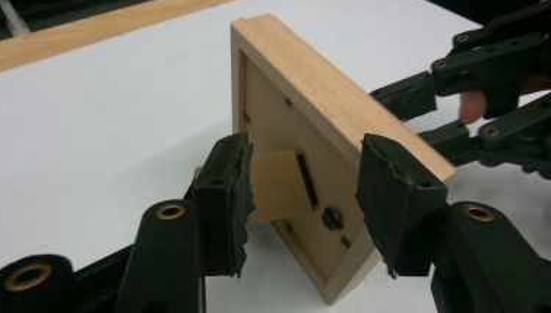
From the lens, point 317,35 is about 38.6 centimetres away.
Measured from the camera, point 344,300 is 19.3 centimetres away.
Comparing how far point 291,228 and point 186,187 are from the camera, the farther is point 186,187.
